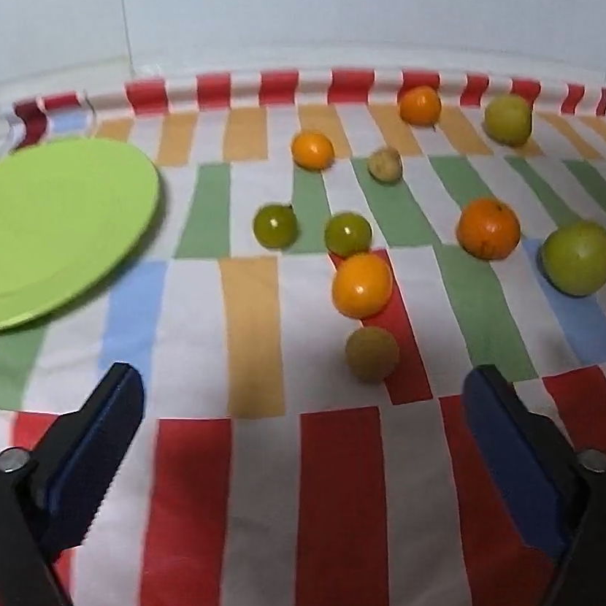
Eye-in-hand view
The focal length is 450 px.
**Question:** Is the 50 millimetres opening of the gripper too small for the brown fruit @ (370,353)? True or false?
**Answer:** false

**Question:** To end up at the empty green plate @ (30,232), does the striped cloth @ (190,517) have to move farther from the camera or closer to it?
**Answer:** farther

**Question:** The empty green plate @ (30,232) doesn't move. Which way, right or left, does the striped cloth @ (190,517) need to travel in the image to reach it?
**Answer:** left

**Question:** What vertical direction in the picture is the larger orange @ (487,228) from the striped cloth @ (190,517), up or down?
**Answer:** up

